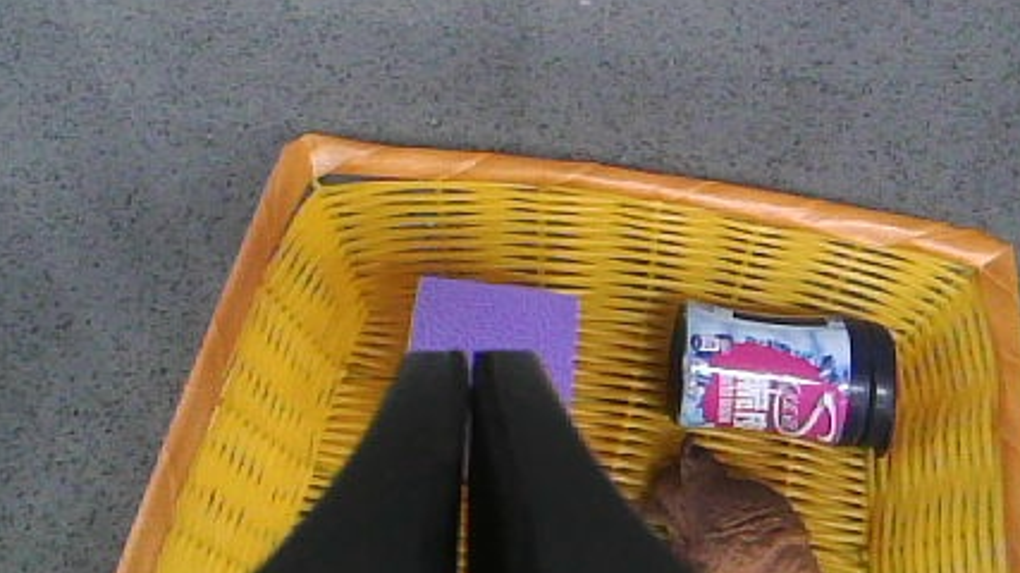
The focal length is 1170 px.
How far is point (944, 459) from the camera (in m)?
0.422
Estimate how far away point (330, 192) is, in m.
0.472
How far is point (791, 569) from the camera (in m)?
0.408
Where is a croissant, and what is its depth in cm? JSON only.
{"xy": [732, 526], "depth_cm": 41.5}
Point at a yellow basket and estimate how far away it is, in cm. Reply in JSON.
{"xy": [930, 531], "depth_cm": 41.3}
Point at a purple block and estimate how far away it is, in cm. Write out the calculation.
Pixel: (467, 316)
Endpoints: (415, 322), (577, 349)
Apparent size = sqrt((577 - 415)^2 + (349 - 322)^2) = 164 px
Actual size: about 5.9 cm
Distance = focal length * actual size / apparent size = 1170 * 5.9 / 164 = 42.1 cm
